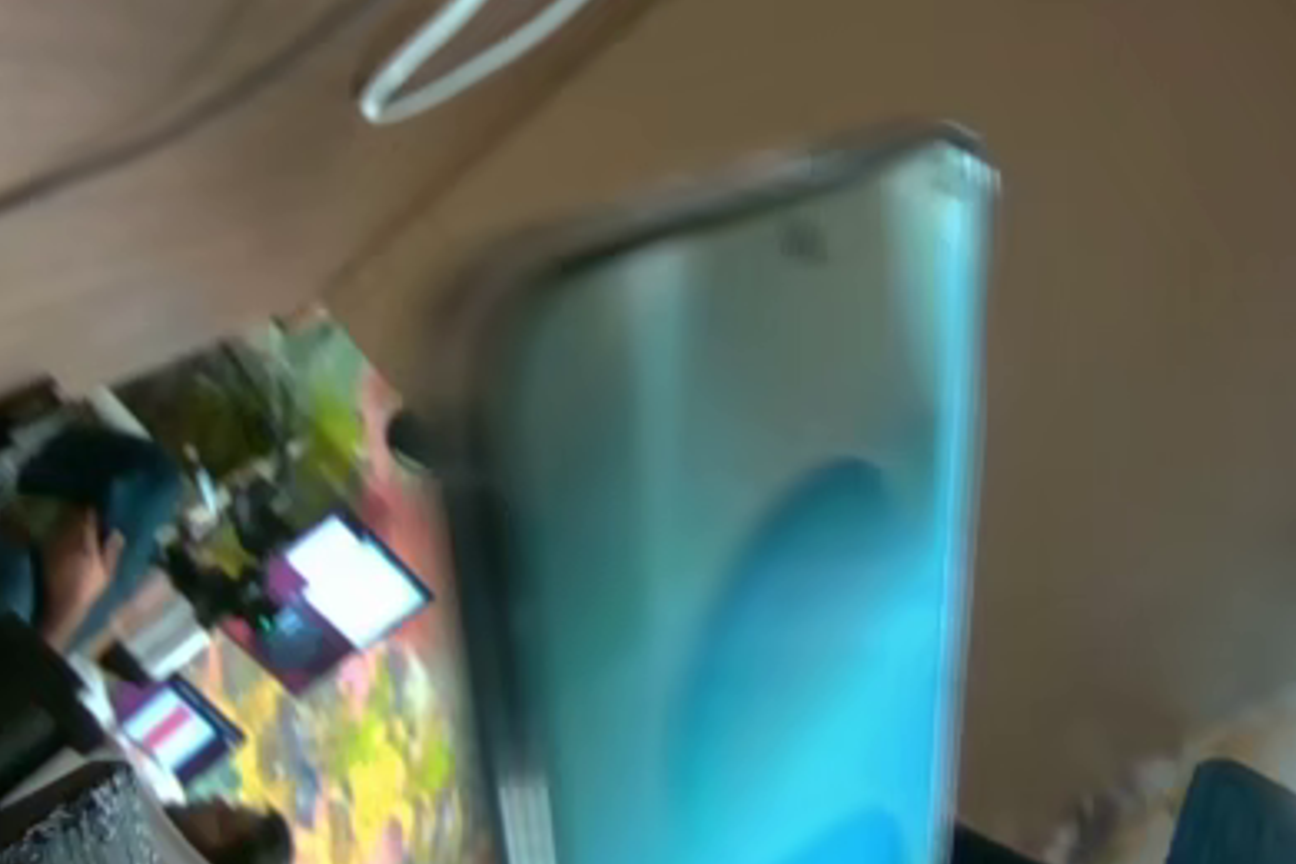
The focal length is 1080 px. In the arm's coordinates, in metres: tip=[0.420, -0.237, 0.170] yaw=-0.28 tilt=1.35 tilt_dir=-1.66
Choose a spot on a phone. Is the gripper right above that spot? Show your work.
Phone: at (709, 407)
Going straight down, the gripper lands at: (650, 802)
Error right in the image ≈ 0.026 m
Error up in the image ≈ 0.001 m
Image right, in the arm's axes = (cos(yaw), sin(yaw)) = (cos(-0.28), sin(-0.28)) = (0.961, -0.276)
Image up, in the arm's axes = (-sin(yaw), cos(yaw)) = (0.276, 0.961)
Move = error right × image right + error up × image up = 0.026 × (0.961, -0.276) + 0.001 × (0.276, 0.961) = (0.025, -0.006) m
Target = tip + move = (0.420, -0.237) + (0.025, -0.006) = (0.445, -0.243) m
Length of the move = √(0.025² + (-0.006)²) = 0.026 m
Lined up (within 0.02 m)? 0.026 ≥ 0.02, so no
